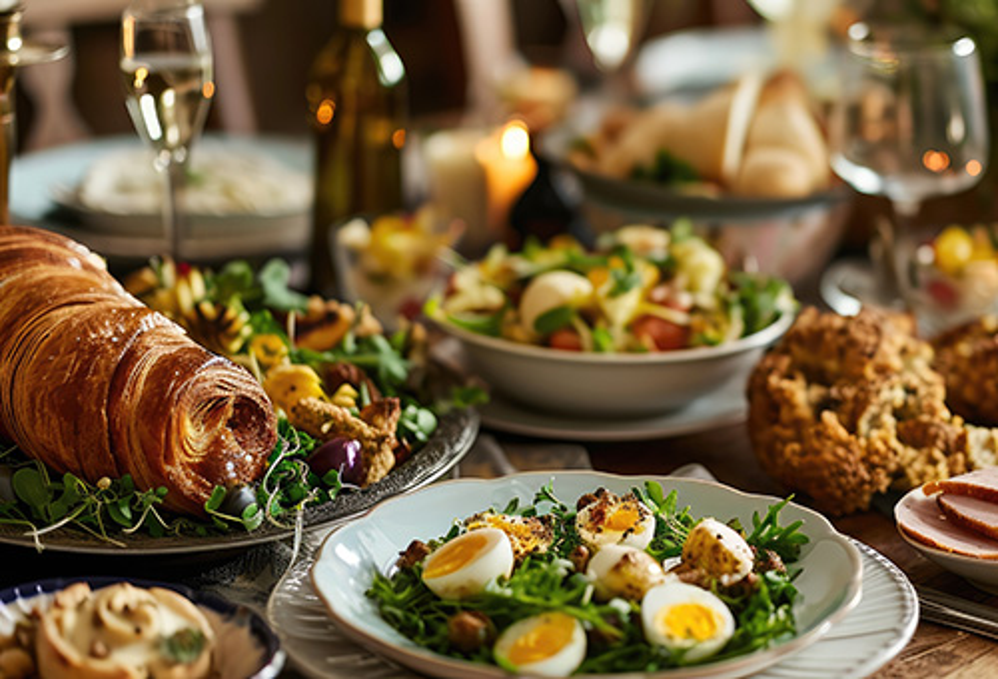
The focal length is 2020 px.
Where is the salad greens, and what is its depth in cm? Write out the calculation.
Location: (579, 602)
Edge pixels: (376, 602), (795, 574)
Span in pixels = sqrt((795 - 376)^2 + (602 - 574)^2) = 420 px
Real span ≈ 21.6 cm
Depth = focal length * real span / span in pixels = 2020 * 21.6 / 420 = 103.9 cm
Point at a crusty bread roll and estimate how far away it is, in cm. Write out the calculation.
Location: (783, 144)
Edge pixels: (777, 196), (791, 72)
Span in pixels = sqrt((791 - 777)^2 + (196 - 72)^2) = 125 px
Real span ≈ 10.0 cm
Depth = focal length * real span / span in pixels = 2020 * 10.0 / 125 = 161.6 cm
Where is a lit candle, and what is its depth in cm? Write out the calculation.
Location: (505, 172)
Edge pixels: (498, 238), (513, 120)
Span in pixels = sqrt((513 - 498)^2 + (238 - 120)^2) = 119 px
Real span ≈ 10.4 cm
Depth = focal length * real span / span in pixels = 2020 * 10.4 / 119 = 176.5 cm
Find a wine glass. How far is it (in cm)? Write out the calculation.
Location: (909, 128)
Edge pixels: (895, 294), (915, 26)
Span in pixels = sqrt((915 - 895)^2 + (294 - 26)^2) = 269 px
Real span ≈ 19.7 cm
Depth = focal length * real span / span in pixels = 2020 * 19.7 / 269 = 147.9 cm
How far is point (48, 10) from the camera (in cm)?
217.7
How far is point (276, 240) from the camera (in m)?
1.613
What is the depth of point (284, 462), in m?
1.161
